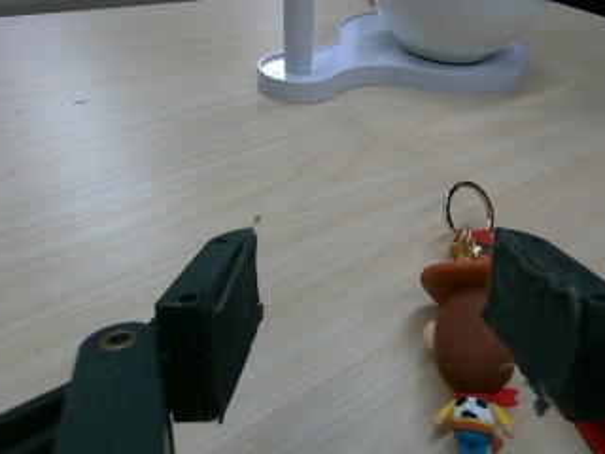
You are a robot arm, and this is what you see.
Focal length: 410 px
Tell me the distance from the viewpoint to the surface at 23,227. (in inches)
=> 7.4
The surface at 515,335 is how far from the camera (inches)?
=> 3.3
Depth to the surface at 271,341, please. (in inches)
=> 5.8
Give me the range from the camera to the surface at 250,360. (in inches)
=> 5.6
From where this photo was taken, how far away is the surface at 524,417 (inches)?
=> 5.0
